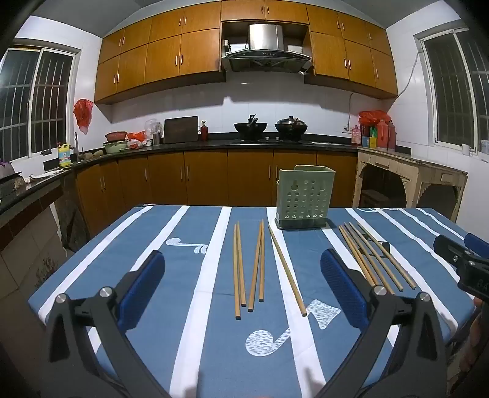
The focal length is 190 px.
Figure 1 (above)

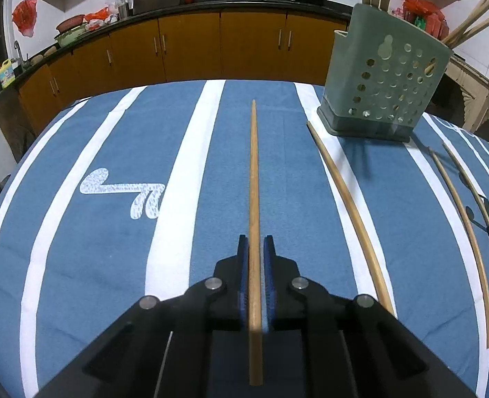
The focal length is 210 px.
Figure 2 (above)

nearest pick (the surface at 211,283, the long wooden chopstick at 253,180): the surface at 211,283
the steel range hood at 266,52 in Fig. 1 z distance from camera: 1.3 metres
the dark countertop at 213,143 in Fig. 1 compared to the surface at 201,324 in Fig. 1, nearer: the surface at 201,324 in Fig. 1
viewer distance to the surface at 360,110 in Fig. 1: 1.8 metres
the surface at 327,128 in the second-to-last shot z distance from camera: 1.9 metres
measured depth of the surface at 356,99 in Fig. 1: 1.8 metres
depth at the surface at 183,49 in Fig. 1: 1.4 metres
